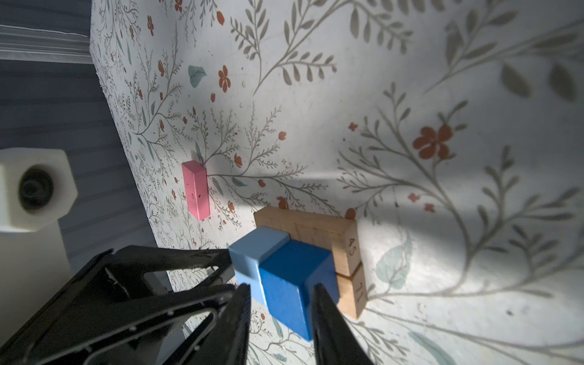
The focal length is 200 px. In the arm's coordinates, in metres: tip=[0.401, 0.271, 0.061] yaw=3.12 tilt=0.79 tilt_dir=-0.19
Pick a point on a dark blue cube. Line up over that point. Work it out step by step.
Dark blue cube: at (293, 271)
Spot straight below the gripper: (286, 288)
Gap right in the image ~ -0.001 m
Gap up in the image ~ 0.005 m
Image right, in the arm's axes = (cos(yaw), sin(yaw)) = (cos(3.12), sin(3.12)) = (-1.000, 0.022)
Image up, in the arm's axes = (-sin(yaw), cos(yaw)) = (-0.022, -1.000)
Move = gap right * image right + gap up * image up = -0.001 * (-1.000, 0.022) + 0.005 * (-0.022, -1.000) = (0.001, -0.005) m
Target = tip + move = (0.401, 0.271) + (0.001, -0.005) = (0.402, 0.266) m
Distance to move = sqrt(0.001**2 + (-0.005)**2) = 0.005 m
Already lined up (within 0.02 m)? 0.005 < 0.02, so yes
